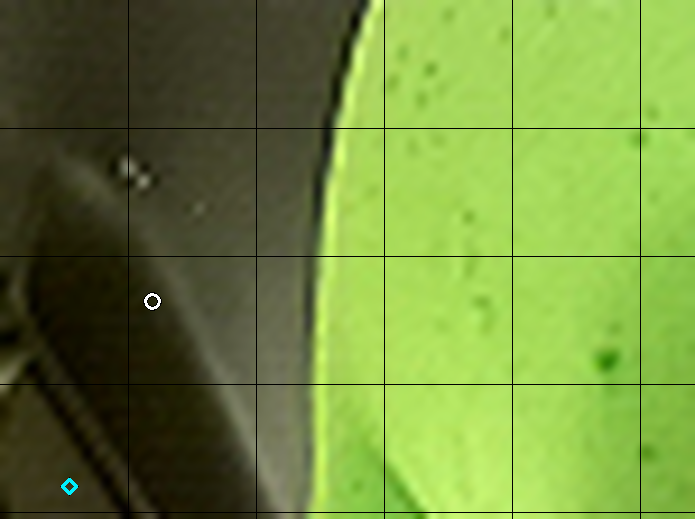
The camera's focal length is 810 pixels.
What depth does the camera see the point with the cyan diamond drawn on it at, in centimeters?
33.0 centimetres.
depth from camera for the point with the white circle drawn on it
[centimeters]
34.0 centimetres.
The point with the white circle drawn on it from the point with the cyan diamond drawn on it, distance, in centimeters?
7.9 centimetres.
